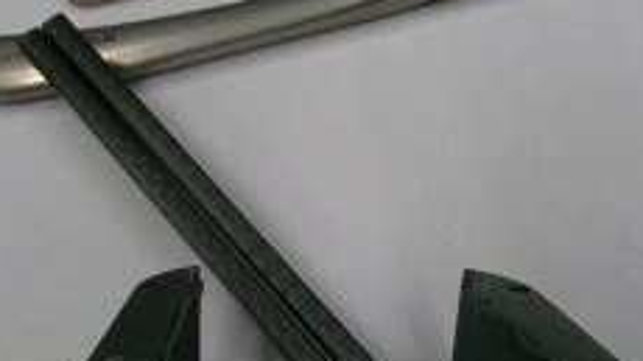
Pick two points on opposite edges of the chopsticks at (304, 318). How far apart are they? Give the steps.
True span ≈ 1.1 cm
Edge pixels: (277, 343), (323, 302)
Apparent span = √((323 − 277)² + (343 − 302)²) = 62 px
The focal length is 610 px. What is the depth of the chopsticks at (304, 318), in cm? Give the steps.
Distance from the camera = focal length × true span / apparent span = 610 × 1.1 / 62 = 10.8 cm
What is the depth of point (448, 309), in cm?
11.8
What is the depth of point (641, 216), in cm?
12.2
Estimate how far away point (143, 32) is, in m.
0.144
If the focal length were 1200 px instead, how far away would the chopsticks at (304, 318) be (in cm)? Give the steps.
Distance from the camera = focal length × true span / apparent span = 1200 × 1.1 / 62 = 21.3 cm
